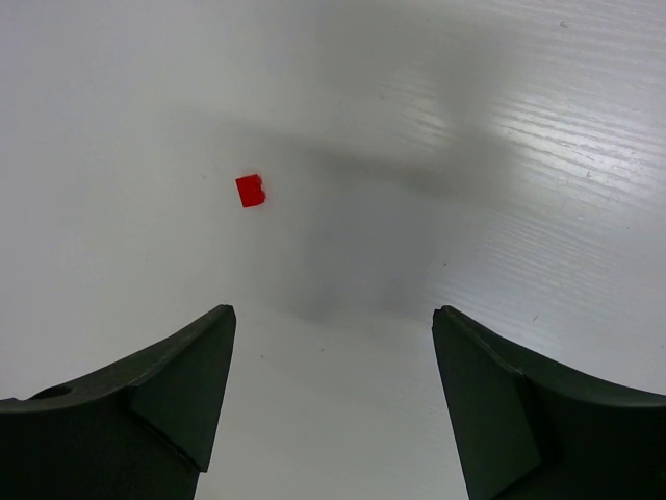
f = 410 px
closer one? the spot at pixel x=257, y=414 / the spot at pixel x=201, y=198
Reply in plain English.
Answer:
The spot at pixel x=201, y=198 is nearer.
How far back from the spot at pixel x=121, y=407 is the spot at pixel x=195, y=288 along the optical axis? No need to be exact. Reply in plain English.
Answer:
Approximately 18 cm.
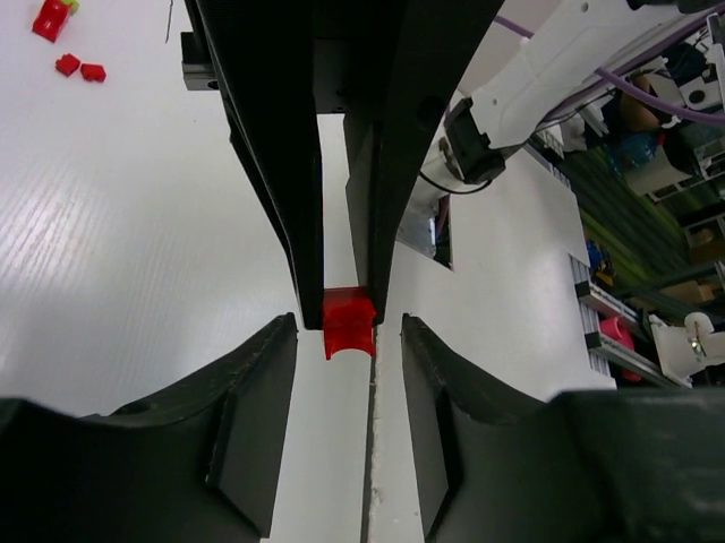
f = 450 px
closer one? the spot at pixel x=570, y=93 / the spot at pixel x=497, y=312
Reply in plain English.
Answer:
The spot at pixel x=570, y=93 is nearer.
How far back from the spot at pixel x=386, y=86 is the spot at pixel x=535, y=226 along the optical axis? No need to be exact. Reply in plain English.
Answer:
Approximately 74 cm.
